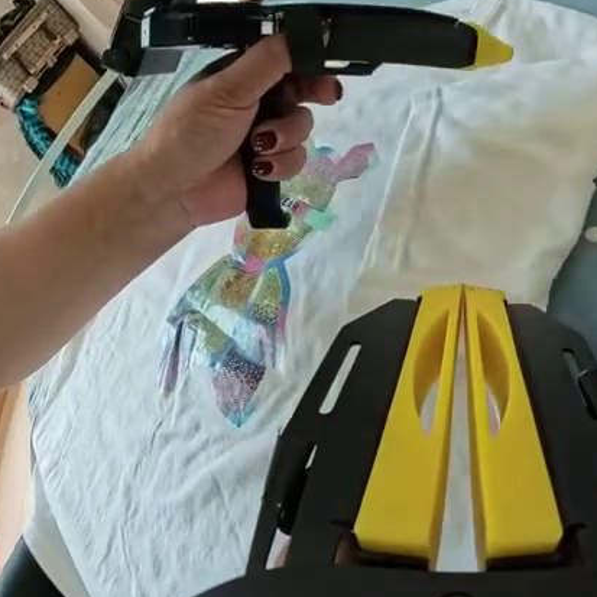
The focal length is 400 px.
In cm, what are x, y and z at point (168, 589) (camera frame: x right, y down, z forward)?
(-11.5, 20.6, 26.1)

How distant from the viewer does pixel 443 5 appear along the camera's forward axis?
35.1cm

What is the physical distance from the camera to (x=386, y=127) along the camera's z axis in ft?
1.017

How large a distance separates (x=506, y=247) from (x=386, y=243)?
8.0cm

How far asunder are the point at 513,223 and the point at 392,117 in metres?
0.162

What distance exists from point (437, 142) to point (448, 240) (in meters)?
0.089

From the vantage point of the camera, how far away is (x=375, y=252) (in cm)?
25.7

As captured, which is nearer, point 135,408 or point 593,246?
point 593,246

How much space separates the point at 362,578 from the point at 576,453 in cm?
4.4

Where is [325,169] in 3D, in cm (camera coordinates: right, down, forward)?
(1.9, -10.6, 33.3)

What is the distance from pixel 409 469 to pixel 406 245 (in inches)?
7.61

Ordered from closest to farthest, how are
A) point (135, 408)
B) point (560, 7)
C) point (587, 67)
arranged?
point (587, 67)
point (560, 7)
point (135, 408)

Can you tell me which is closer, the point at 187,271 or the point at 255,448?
the point at 255,448

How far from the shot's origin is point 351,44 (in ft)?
0.557

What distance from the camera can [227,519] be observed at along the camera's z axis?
0.249m

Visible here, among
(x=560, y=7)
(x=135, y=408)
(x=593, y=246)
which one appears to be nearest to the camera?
(x=593, y=246)

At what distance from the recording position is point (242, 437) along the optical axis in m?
0.266

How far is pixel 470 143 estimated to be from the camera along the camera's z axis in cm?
24.6

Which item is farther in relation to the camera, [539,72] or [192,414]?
[192,414]

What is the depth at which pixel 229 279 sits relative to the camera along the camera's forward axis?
346 mm

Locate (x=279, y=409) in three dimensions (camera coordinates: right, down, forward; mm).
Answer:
(-14, 68, 254)

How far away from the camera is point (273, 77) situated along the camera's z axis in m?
0.176

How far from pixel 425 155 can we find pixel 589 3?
0.718 ft
